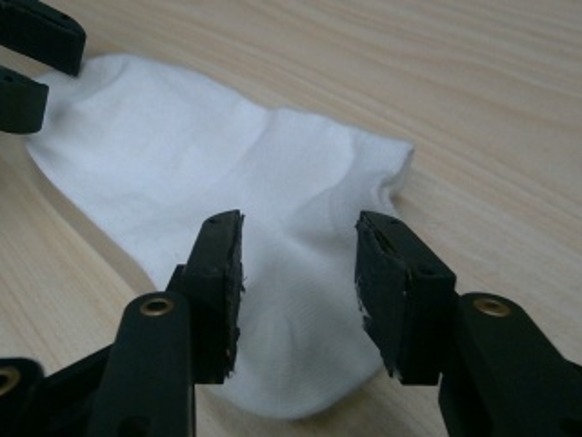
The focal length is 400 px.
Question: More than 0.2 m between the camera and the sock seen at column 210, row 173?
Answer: Nope.

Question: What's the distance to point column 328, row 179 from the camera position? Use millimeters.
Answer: 125 mm.

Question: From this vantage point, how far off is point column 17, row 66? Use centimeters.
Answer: 20.7 cm.

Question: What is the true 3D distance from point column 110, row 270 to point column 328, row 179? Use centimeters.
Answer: 8.3 cm.

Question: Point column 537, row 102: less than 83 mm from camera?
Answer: Nope.

